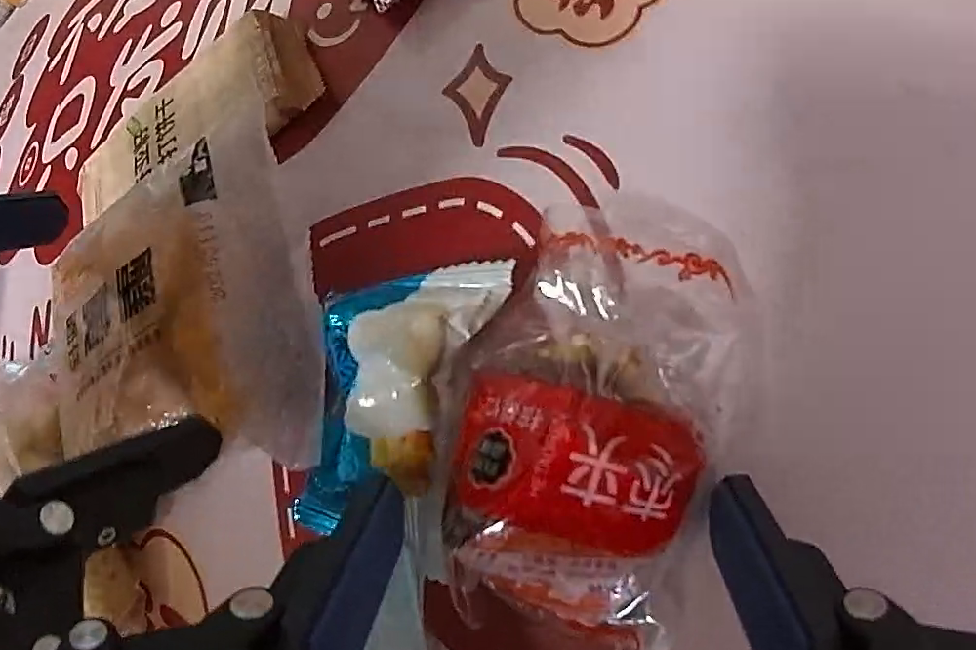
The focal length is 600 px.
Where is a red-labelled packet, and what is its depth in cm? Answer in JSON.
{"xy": [555, 461], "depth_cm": 10.3}
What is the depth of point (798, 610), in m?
0.07
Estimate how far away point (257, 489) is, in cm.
15.4
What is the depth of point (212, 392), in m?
0.12
